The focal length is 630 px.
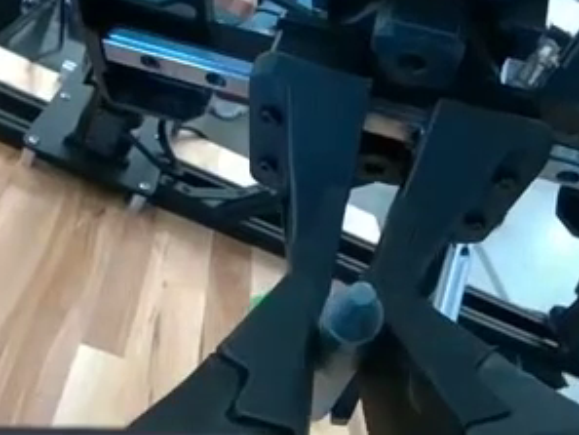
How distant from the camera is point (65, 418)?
392 mm

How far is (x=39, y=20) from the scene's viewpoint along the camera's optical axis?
97.35 inches

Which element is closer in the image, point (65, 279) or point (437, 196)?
point (437, 196)

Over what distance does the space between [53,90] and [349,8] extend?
576 millimetres

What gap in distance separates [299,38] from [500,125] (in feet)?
0.195

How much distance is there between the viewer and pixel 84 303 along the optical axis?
47.4 centimetres

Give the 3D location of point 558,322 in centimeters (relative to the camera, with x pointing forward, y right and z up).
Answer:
(77.5, 32.8, -12.8)

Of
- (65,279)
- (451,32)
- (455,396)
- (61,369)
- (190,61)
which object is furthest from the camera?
(65,279)

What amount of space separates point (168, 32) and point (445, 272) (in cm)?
50.2

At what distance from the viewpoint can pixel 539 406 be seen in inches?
2.51

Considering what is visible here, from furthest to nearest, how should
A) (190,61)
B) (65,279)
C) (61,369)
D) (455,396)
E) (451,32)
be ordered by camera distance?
(65,279) → (61,369) → (190,61) → (451,32) → (455,396)

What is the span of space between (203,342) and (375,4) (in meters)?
0.379

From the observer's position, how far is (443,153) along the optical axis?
169mm

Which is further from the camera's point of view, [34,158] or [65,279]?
[34,158]

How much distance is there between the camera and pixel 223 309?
54.6 cm

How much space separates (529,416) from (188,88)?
16.5 centimetres

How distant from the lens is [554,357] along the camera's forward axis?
741mm

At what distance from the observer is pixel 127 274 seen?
523 millimetres

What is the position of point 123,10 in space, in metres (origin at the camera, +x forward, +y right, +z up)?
(0.185, -0.049, 0.062)

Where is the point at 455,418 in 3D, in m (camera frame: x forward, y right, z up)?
(0.065, 0.017, -0.020)

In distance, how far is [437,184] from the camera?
17.1 cm

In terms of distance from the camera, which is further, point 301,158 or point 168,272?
point 168,272

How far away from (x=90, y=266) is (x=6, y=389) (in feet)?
0.456
